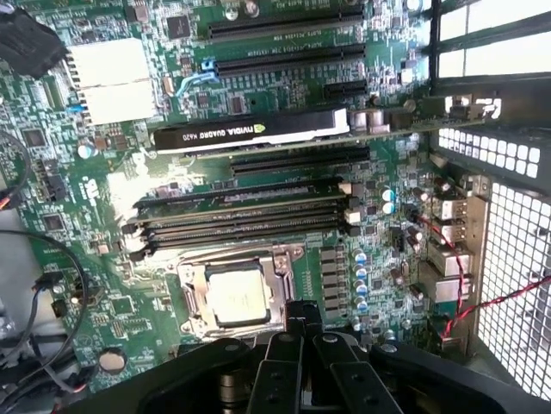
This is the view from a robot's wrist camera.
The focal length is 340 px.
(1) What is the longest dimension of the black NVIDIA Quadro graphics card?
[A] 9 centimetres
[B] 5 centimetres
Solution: A
